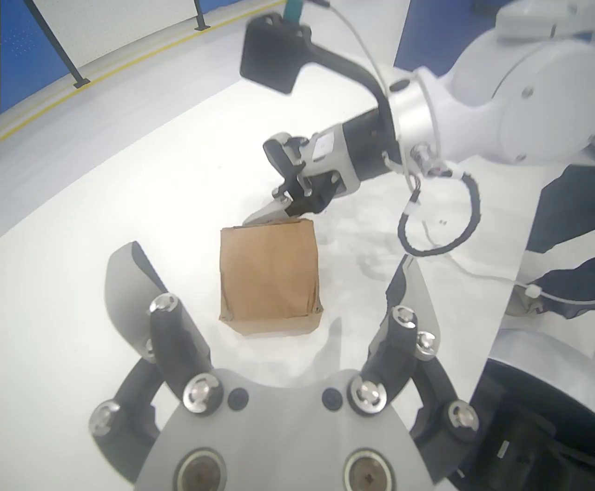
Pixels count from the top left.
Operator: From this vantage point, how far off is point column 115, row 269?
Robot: Around 0.088 meters
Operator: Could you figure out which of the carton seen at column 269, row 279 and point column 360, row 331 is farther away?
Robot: Point column 360, row 331
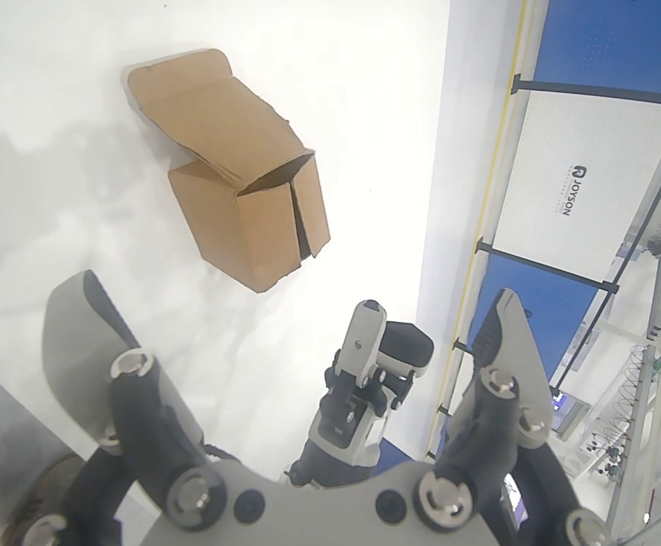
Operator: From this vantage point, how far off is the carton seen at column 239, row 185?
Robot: Around 0.203 meters
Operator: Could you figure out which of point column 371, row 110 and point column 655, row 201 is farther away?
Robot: Point column 655, row 201
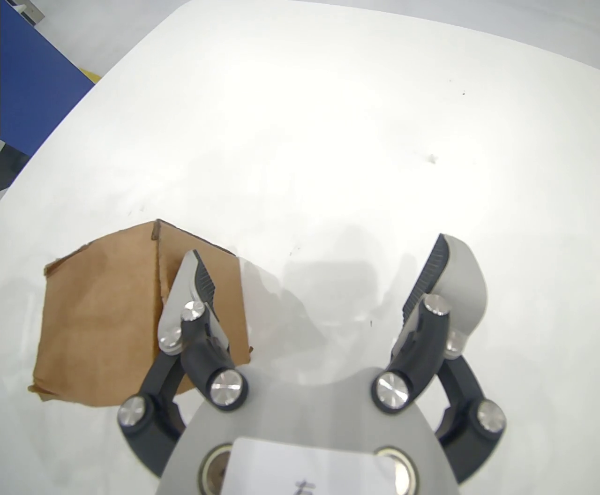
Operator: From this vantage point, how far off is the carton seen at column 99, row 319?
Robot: Around 0.099 meters
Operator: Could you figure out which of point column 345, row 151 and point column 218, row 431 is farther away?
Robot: Point column 345, row 151
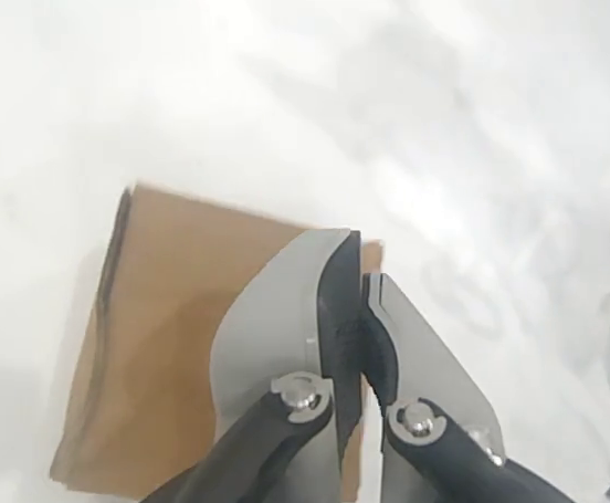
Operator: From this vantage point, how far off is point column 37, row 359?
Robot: Around 0.207 meters
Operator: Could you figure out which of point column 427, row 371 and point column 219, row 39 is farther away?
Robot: Point column 219, row 39
